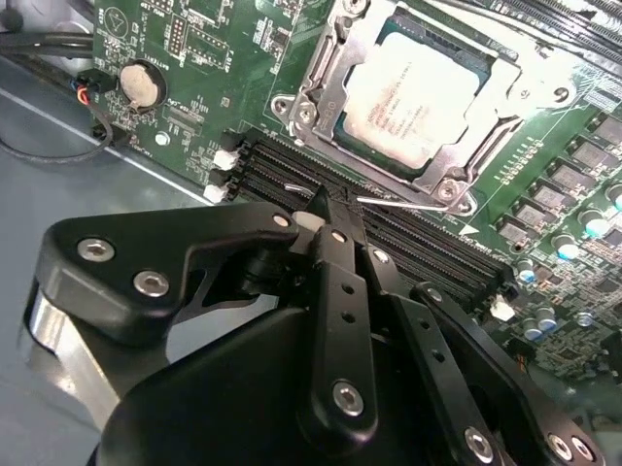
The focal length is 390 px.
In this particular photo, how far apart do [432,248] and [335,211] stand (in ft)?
0.24

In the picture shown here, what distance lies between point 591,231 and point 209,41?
0.18 metres

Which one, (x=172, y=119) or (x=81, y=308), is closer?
(x=81, y=308)

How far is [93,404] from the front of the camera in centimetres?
6.4

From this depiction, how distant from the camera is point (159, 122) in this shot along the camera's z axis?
19.6 cm

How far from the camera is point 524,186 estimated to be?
16.1 cm

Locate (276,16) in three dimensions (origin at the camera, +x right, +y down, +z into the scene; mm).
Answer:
(-13, -86, 153)

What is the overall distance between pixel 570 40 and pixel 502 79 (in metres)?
0.02

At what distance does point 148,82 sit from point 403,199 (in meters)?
0.13

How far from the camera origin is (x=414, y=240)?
189mm

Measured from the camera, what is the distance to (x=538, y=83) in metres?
0.14

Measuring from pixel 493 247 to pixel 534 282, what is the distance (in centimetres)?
2.8

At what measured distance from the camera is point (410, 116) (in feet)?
0.50

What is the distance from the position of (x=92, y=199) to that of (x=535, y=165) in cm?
19.4

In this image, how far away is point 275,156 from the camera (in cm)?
18.4

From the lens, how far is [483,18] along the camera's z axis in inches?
5.20

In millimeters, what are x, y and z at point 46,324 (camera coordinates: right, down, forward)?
(-48, 17, 70)

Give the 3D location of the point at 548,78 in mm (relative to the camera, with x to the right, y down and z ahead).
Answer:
(85, -55, 136)

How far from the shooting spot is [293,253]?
0.11 meters

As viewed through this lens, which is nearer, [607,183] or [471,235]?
[607,183]

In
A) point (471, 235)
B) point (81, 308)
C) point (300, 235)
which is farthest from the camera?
point (471, 235)

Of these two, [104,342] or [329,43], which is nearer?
[104,342]

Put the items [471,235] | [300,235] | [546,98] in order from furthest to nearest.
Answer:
1. [471,235]
2. [546,98]
3. [300,235]
